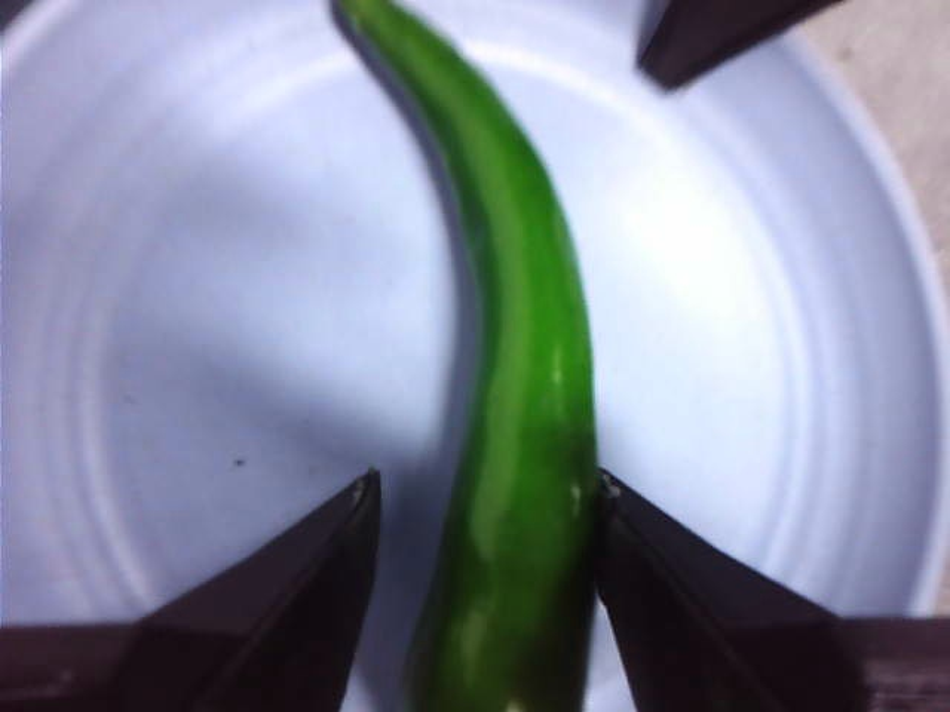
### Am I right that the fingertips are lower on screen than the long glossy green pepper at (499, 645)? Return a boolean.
false

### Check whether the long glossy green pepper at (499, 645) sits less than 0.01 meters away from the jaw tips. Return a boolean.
false

